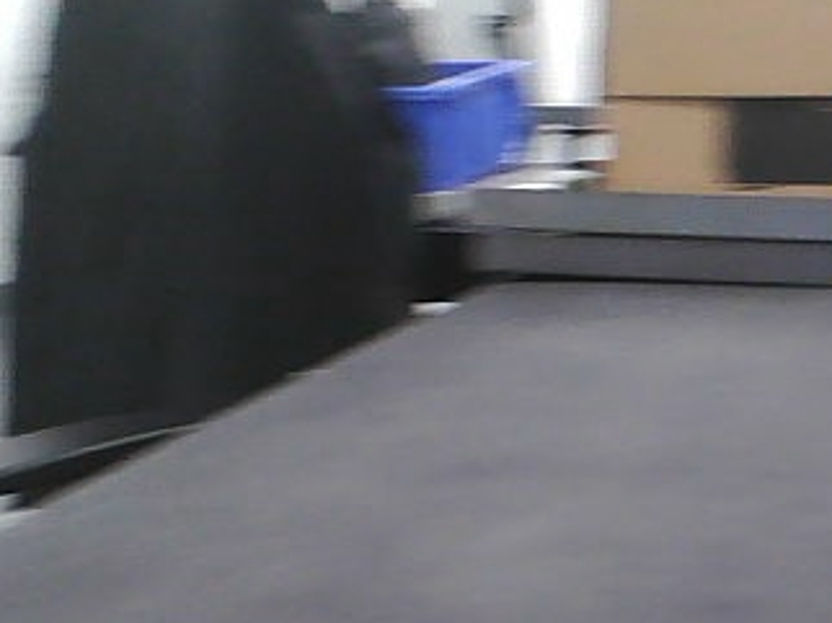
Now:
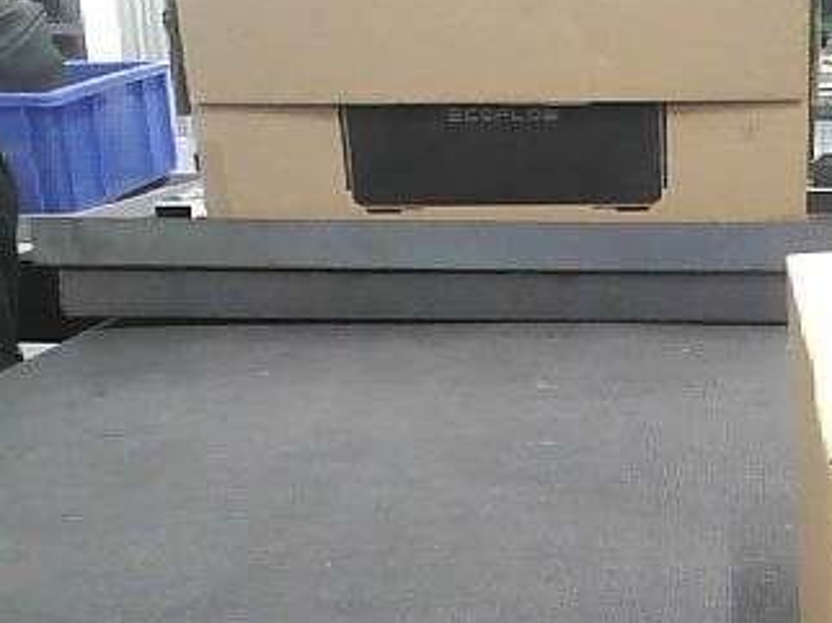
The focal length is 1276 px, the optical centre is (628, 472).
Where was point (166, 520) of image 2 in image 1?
[623, 412]
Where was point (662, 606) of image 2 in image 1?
out of view
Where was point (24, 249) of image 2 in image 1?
[445, 215]
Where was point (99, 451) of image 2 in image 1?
[552, 364]
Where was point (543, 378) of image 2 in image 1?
out of view
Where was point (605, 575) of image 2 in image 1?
out of view
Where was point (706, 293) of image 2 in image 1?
out of view
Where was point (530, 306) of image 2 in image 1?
out of view
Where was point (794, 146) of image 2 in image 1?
out of view
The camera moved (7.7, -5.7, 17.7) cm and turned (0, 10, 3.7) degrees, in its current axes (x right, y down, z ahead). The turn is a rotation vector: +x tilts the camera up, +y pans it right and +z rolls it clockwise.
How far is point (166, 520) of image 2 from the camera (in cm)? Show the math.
Match in image 1: (623, 412)
Lens distortion: small
With the camera's turn undone = (623, 412) rotated by (0, -10, -3.7) degrees = (394, 419)
Shift in x = 394 - 166 = 228 px
Pixels from centre = 394 - 628 = -234 px
Depth = (focal length × move right - pixels from centre × move ahead) / shift = (1276 × 7.7 - (-234) × 17.7) / 228 = (9825.2 - (-4141.8)) / 228 = 13967 / 228 = 61.3 cm
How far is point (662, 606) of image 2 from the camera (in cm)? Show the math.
Match in image 1: out of view, so can't triangulate
Depth by eye ≈ 51.9 cm
